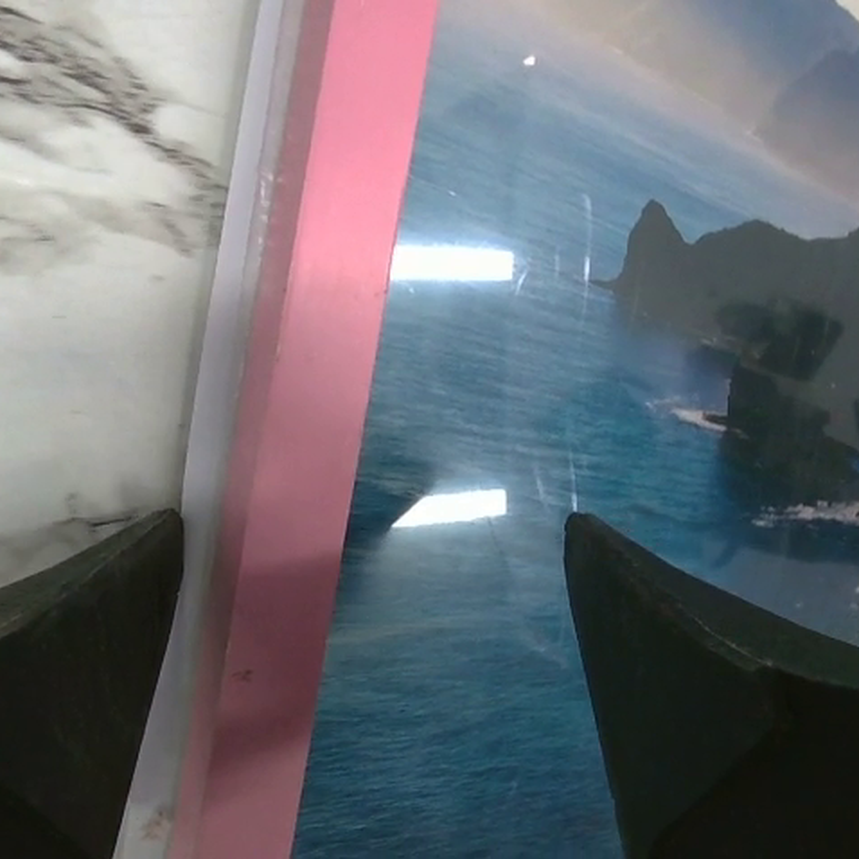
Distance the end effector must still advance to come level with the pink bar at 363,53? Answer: 6 cm
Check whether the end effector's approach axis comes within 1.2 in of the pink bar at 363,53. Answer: no
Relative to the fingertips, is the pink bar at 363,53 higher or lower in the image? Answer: higher
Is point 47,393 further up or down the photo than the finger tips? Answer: up
